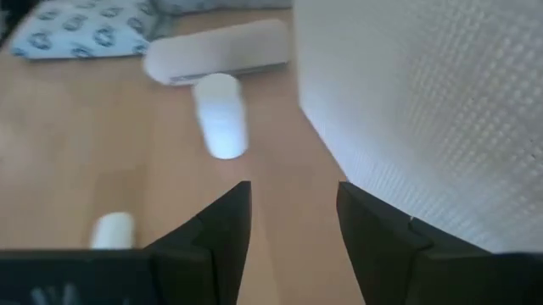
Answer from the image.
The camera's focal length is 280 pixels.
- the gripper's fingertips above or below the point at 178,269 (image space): above
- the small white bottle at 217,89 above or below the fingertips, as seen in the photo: above
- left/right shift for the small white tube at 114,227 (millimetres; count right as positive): -121
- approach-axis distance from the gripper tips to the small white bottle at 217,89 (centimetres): 12.3
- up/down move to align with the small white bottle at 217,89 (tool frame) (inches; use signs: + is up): 1.1
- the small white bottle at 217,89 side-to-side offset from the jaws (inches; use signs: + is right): -2.1
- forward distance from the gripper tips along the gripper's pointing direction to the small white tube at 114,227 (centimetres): 6.7
